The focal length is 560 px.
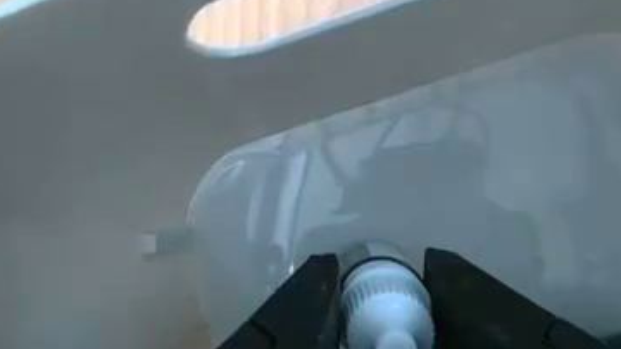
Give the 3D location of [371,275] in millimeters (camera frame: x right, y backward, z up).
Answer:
(10, -91, -16)

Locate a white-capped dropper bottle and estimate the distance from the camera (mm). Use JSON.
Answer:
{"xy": [383, 315], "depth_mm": 82}

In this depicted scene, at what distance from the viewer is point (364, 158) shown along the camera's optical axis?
12.0 cm

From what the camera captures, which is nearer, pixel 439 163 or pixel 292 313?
pixel 292 313

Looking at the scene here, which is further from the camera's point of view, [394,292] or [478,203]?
[478,203]

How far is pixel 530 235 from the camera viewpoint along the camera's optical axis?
0.119 meters

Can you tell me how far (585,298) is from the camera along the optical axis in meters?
0.118

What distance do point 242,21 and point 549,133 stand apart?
0.074m

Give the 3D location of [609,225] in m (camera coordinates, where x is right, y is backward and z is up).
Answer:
(0.064, -0.117, -0.011)

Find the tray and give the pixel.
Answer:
(28,145)

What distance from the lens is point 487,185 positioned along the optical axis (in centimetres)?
11.9

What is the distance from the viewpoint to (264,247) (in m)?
0.122

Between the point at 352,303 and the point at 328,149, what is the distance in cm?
4.2

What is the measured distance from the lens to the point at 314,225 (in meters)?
0.121

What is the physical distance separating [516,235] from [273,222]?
52 millimetres

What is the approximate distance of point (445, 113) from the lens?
120 mm

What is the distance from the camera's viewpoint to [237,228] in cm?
12.3
